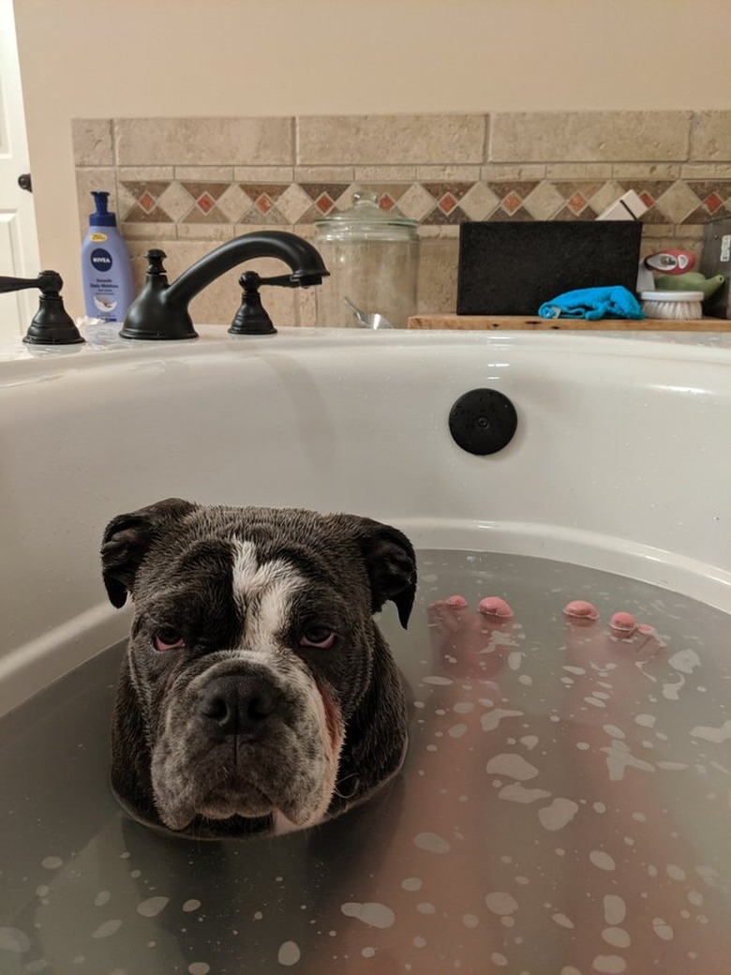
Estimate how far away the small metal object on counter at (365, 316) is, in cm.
149.9
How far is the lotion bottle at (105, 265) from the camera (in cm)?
161.0
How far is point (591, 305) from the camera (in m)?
1.38
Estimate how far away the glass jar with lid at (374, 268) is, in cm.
152.3
